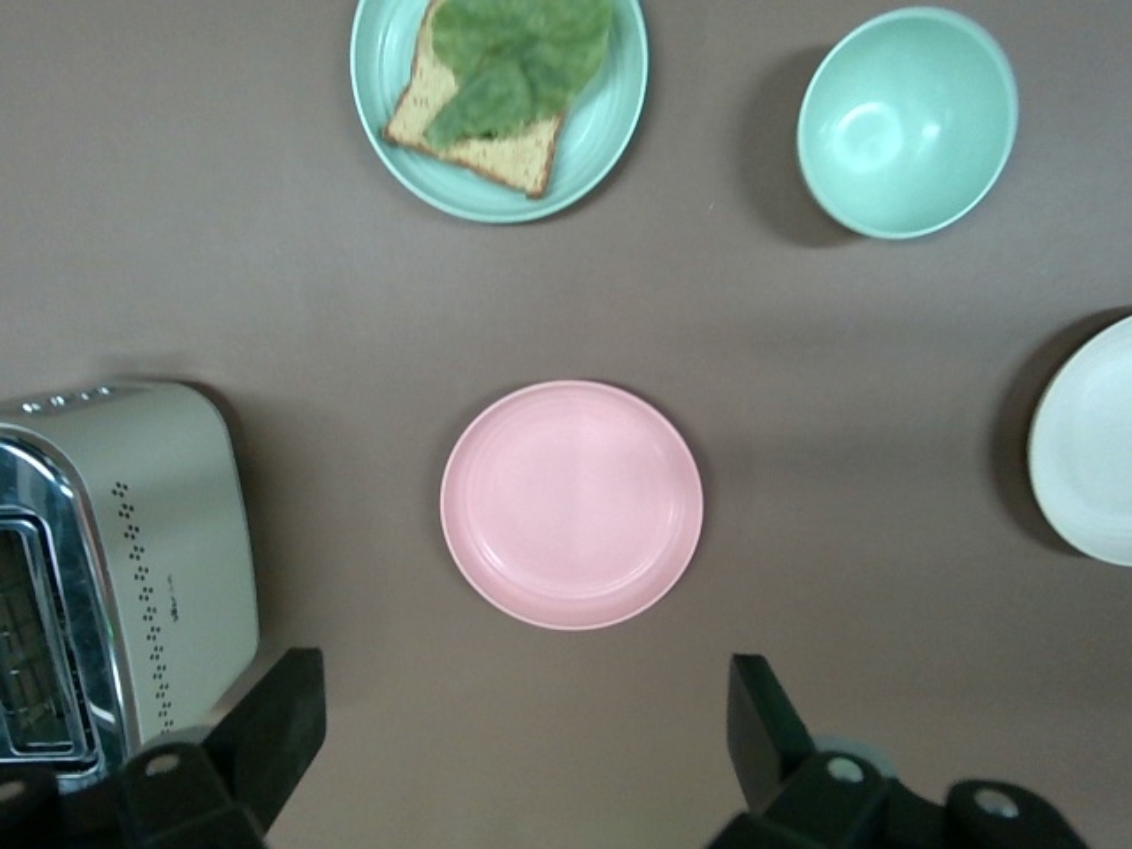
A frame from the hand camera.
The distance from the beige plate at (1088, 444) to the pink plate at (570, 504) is 386 mm.
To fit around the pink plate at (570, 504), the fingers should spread 202 mm.
